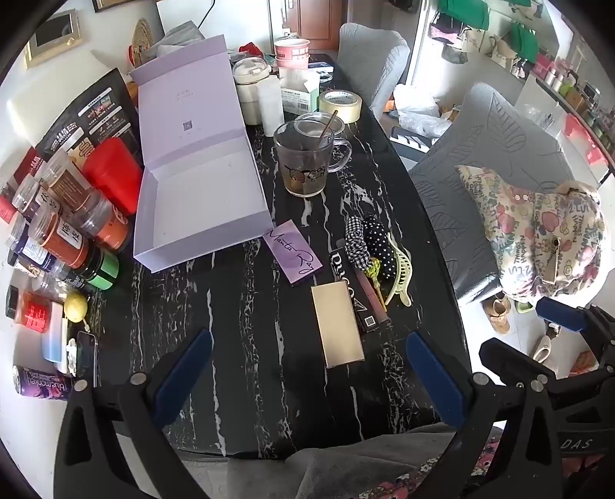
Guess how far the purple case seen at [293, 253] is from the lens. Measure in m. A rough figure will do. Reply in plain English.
It's 0.33 m away.

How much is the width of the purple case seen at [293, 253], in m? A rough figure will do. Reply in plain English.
Maybe 0.05 m.

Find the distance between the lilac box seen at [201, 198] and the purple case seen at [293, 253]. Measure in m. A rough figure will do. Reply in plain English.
Roughly 0.21 m.

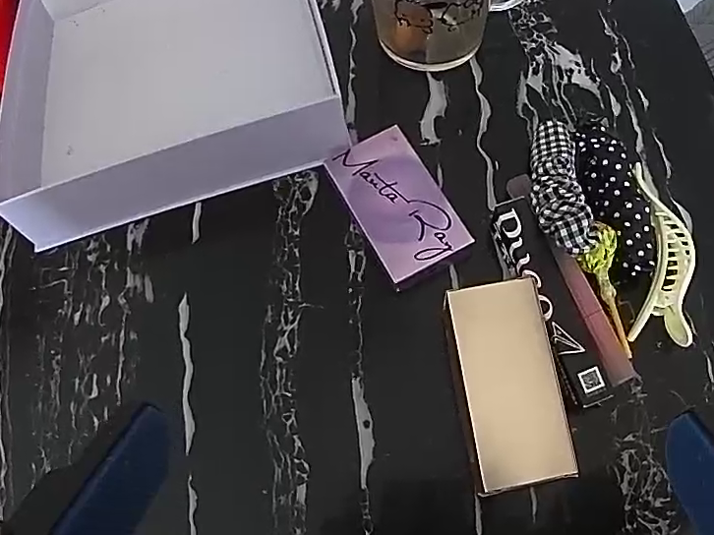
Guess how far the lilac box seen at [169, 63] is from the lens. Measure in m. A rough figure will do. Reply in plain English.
It's 0.41 m away.

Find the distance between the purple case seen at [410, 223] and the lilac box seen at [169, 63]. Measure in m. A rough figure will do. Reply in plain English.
Roughly 0.22 m.

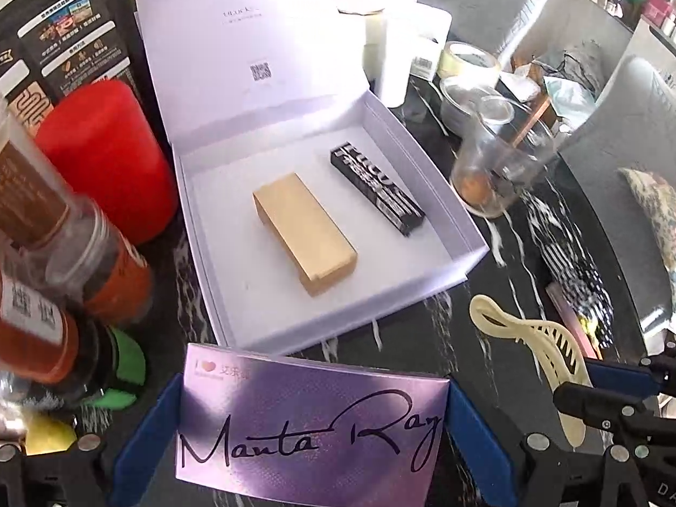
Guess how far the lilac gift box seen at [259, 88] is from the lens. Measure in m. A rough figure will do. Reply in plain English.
It's 0.30 m away.

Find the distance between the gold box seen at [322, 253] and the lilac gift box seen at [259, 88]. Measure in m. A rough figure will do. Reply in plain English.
Roughly 0.19 m.

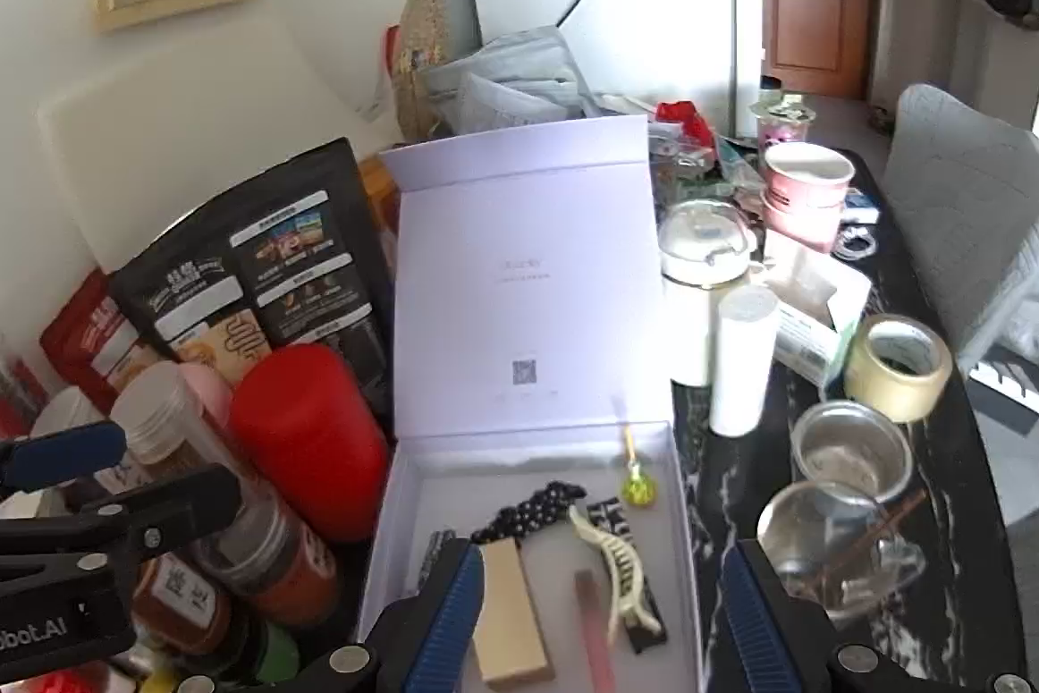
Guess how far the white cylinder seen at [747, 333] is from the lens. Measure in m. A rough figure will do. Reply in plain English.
It's 0.39 m away.

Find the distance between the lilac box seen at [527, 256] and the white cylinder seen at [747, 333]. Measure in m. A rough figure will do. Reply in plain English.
Roughly 0.19 m.

